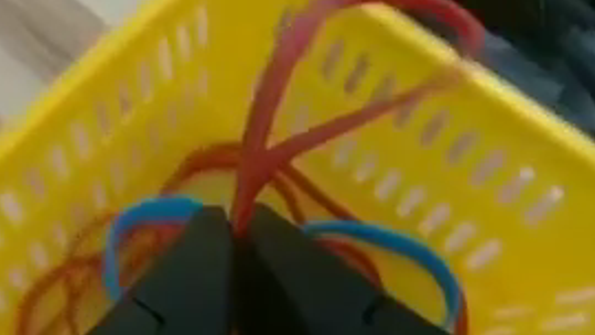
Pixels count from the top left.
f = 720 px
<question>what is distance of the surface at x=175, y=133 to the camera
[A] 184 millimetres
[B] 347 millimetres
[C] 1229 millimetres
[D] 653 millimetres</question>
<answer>A</answer>
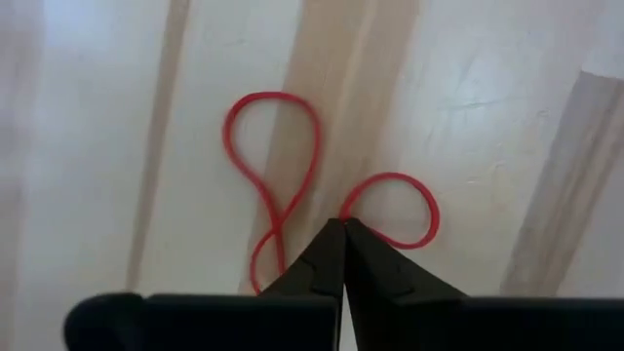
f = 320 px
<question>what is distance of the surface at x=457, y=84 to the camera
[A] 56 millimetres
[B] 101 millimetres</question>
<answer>B</answer>
